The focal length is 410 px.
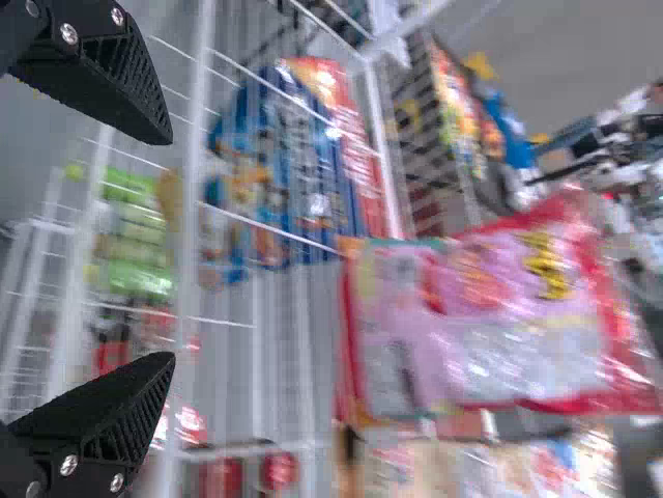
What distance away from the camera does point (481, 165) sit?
52.12 inches

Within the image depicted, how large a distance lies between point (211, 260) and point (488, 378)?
0.35 meters

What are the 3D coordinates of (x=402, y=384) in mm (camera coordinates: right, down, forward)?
(50, 105, 311)

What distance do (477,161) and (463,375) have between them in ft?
3.62

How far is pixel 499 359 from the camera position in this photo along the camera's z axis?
0.965ft

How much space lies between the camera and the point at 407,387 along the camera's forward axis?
1.013ft

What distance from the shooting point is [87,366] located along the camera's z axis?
651 millimetres

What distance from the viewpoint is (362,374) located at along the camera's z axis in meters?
0.32

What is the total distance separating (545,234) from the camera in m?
0.31

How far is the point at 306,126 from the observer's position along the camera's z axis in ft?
1.61

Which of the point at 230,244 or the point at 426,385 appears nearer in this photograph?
the point at 426,385

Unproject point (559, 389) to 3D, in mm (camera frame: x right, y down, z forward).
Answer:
(158, 101, 286)

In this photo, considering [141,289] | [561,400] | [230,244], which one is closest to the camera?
[561,400]

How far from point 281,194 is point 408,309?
9.26 inches

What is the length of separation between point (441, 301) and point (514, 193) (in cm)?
132.3

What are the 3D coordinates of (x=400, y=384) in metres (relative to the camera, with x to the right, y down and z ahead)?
(0.049, 0.105, 0.311)

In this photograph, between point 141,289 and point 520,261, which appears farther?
point 141,289

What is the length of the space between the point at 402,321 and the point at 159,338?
41.7cm

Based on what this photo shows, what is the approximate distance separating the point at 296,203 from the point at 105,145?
0.960 ft

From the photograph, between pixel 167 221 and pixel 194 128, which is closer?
pixel 194 128

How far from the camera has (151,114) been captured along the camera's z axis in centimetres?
14.2

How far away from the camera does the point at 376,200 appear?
49.5 centimetres

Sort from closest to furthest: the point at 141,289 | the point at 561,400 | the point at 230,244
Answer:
the point at 561,400 < the point at 230,244 < the point at 141,289
